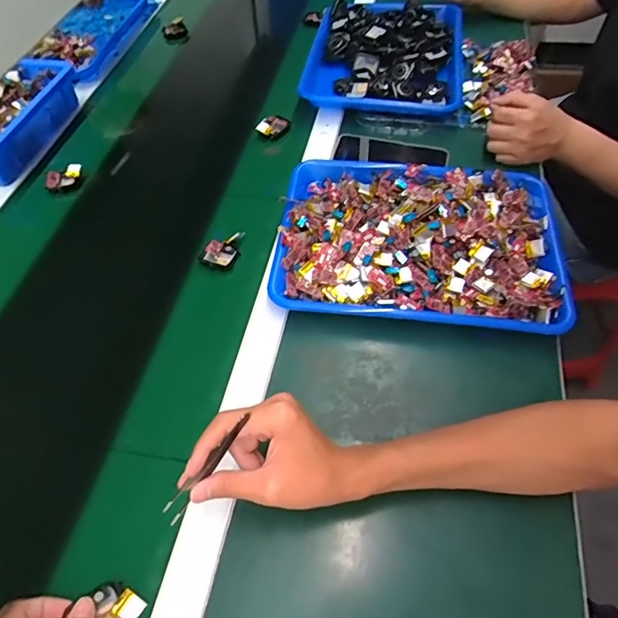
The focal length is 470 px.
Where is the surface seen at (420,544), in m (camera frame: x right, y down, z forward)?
(0.096, 0.201, 0.405)

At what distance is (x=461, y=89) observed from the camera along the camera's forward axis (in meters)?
0.735

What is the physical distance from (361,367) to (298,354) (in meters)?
0.067

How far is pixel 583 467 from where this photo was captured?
384 millimetres

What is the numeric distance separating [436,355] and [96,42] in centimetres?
85.7

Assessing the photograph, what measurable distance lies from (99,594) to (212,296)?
0.310 meters

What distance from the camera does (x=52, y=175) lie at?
68.1 cm

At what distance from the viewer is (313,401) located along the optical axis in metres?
0.480

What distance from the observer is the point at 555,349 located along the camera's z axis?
49.4cm

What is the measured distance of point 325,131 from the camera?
74.9 cm

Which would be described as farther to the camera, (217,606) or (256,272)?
(256,272)

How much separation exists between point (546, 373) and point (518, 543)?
0.563 feet

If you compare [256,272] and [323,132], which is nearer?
[256,272]

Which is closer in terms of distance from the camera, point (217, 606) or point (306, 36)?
point (217, 606)

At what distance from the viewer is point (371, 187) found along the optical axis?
2.019 ft

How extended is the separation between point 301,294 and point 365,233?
4.23 inches

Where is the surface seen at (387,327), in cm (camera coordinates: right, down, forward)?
(8.5, 2.0, 51.2)

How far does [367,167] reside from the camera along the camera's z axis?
2.068 ft

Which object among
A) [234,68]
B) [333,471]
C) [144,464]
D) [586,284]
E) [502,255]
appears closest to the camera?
[333,471]

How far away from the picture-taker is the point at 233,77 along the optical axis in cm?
162.6

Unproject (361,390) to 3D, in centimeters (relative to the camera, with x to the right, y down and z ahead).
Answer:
(5.3, 8.4, 48.6)

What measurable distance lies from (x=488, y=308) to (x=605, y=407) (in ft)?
0.488

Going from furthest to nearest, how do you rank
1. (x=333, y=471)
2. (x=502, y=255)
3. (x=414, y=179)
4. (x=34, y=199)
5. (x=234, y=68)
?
(x=234, y=68) > (x=34, y=199) > (x=414, y=179) > (x=502, y=255) > (x=333, y=471)
